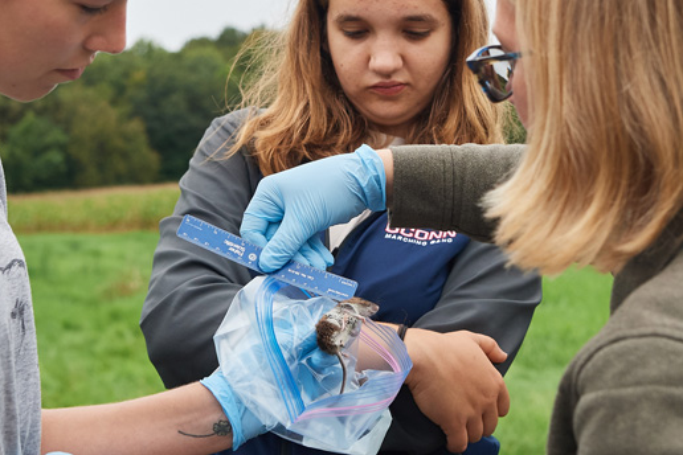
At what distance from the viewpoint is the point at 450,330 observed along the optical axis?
2.25m

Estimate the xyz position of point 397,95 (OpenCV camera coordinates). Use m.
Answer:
(0.15, -0.35, 2.60)

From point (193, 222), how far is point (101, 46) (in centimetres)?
48

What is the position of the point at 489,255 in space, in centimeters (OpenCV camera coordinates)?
(36, 7, 239)

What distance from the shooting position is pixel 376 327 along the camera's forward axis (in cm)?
214

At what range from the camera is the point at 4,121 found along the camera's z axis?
22.0 m

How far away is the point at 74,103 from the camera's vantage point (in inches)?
847

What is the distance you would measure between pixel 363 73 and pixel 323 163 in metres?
0.44

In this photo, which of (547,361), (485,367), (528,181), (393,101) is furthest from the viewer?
(547,361)

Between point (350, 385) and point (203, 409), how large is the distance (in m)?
0.32

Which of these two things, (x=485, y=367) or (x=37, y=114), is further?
(x=37, y=114)

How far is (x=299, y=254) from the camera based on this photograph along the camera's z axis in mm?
2284

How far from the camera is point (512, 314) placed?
2.32 m

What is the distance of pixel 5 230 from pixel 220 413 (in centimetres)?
66

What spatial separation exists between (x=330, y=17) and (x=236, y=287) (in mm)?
805

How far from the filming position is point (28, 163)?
65.5 feet

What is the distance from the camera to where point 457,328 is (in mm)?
2266

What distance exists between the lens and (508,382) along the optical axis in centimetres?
687

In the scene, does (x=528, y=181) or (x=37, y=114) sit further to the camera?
(x=37, y=114)

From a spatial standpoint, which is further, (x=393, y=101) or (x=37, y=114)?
(x=37, y=114)

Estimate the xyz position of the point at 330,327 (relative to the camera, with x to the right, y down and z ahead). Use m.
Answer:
(-0.02, 0.21, 2.07)

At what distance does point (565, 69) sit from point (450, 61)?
129 cm

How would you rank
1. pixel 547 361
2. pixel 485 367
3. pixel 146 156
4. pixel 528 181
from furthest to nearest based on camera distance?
1. pixel 146 156
2. pixel 547 361
3. pixel 485 367
4. pixel 528 181
